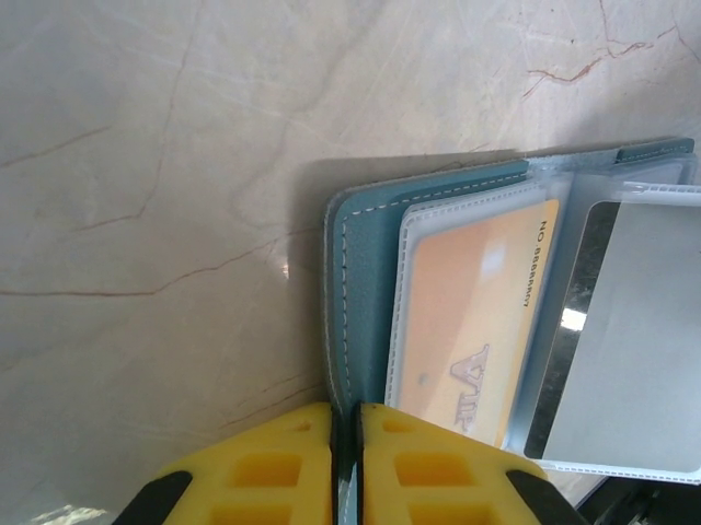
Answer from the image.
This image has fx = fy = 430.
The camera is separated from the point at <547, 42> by 9 centimetres.
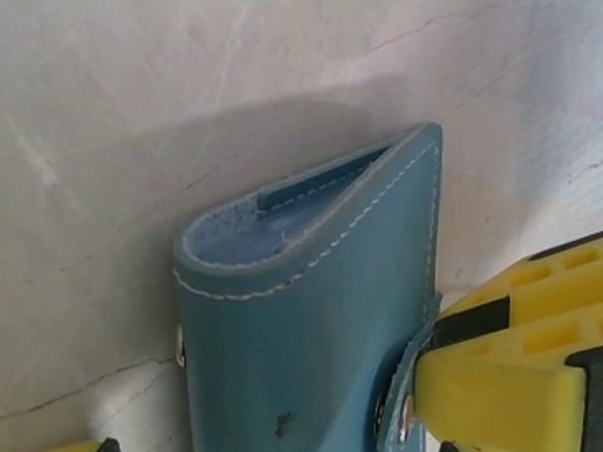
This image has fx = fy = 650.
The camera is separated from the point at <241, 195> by 10 centimetres.
